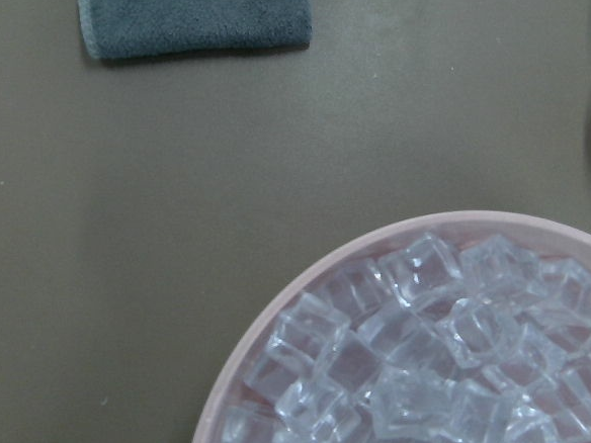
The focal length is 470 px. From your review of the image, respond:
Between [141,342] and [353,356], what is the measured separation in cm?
11.8

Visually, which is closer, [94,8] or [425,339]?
[425,339]

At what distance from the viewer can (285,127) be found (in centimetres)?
26.0

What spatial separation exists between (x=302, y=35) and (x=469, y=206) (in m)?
0.134

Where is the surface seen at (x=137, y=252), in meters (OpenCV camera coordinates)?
(-0.083, 0.016, 0.244)

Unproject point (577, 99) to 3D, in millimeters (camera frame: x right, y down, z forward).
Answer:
(168, -73, 281)

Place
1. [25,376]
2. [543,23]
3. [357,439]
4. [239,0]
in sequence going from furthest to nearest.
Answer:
[543,23] > [239,0] > [25,376] > [357,439]

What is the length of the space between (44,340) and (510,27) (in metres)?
0.315

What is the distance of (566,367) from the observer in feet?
0.628

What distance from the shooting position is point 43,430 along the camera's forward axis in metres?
0.229

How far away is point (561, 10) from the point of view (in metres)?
0.287

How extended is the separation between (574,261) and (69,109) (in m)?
0.248

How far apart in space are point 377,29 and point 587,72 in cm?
13.0

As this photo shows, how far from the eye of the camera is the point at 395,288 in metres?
0.182

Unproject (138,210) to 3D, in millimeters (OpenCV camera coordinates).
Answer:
(-83, -6, 247)

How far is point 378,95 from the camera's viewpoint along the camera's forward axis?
0.268 m

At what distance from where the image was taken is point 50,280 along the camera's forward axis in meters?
0.238

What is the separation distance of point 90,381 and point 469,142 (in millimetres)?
242

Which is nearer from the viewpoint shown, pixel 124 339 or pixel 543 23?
pixel 124 339

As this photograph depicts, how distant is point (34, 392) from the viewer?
0.231 meters

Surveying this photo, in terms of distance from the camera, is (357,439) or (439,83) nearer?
(357,439)

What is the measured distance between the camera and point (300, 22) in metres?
0.255

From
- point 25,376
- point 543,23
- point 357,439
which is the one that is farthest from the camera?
point 543,23
